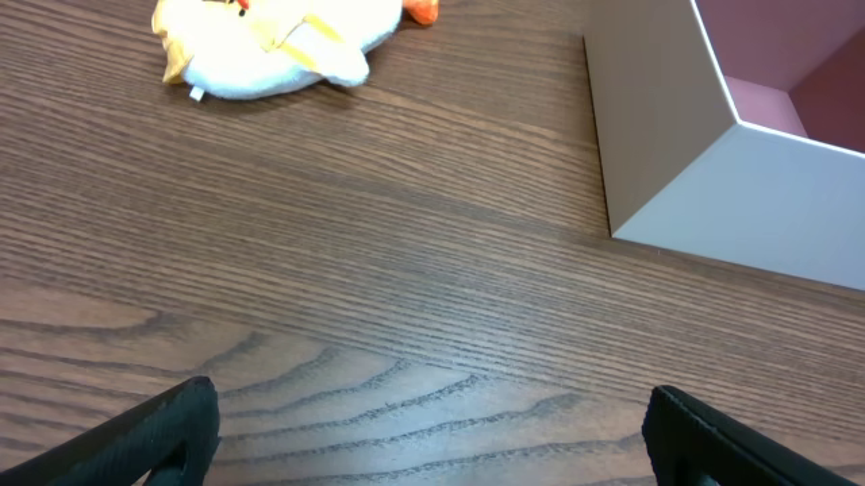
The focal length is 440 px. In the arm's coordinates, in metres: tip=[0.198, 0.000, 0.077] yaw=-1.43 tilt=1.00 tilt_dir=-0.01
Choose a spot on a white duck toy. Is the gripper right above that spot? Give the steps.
White duck toy: at (250, 47)
Going straight down, the gripper lands at: (380, 441)
Error right in the image ≈ -0.080 m
Error up in the image ≈ 0.171 m
Image right, in the arm's axes = (cos(yaw), sin(yaw)) = (cos(-1.43), sin(-1.43)) = (0.140, -0.990)
Image up, in the arm's axes = (-sin(yaw), cos(yaw)) = (0.990, 0.140)
Move = error right * image right + error up * image up = -0.080 * (0.140, -0.990) + 0.171 * (0.990, 0.140) = (0.158, 0.103) m
Target = tip + move = (0.198, 0.000) + (0.158, 0.103) = (0.356, 0.103) m
Distance to move = sqrt(0.158^2 + 0.103^2) = 0.189 m
Lined up (within 0.02 m)? 0.189 >= 0.02, so no
